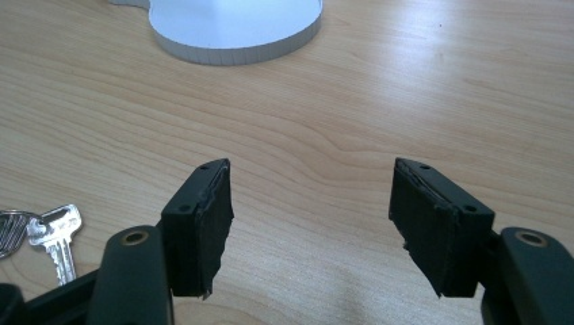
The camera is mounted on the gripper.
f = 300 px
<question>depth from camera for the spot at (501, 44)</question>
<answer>It's roughly 0.264 metres from the lens.</answer>
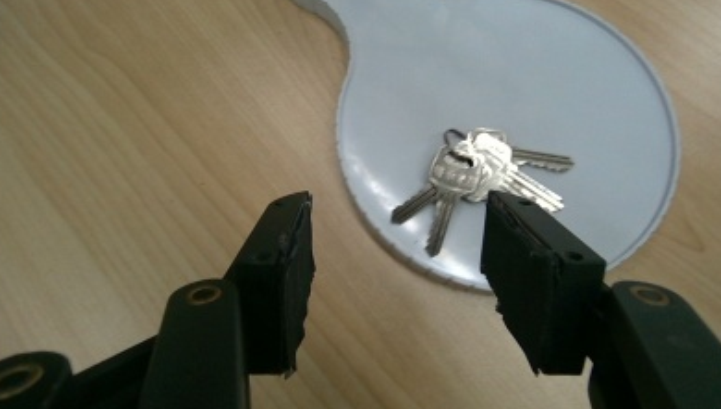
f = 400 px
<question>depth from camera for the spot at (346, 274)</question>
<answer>It's roughly 0.199 metres from the lens.</answer>
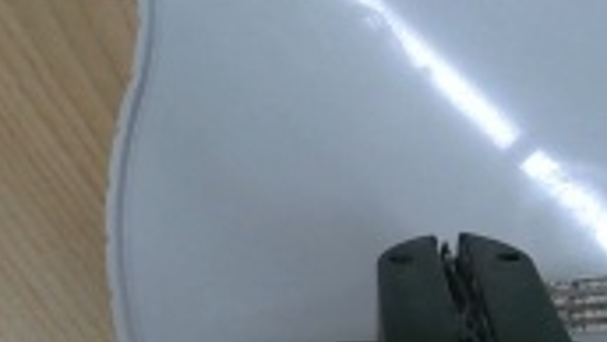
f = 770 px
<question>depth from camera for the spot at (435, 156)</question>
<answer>It's roughly 0.137 metres from the lens.</answer>
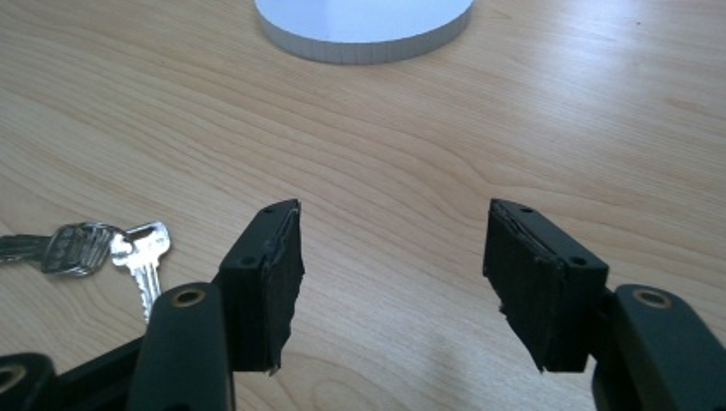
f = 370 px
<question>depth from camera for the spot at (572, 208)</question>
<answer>It's roughly 0.175 metres from the lens.</answer>
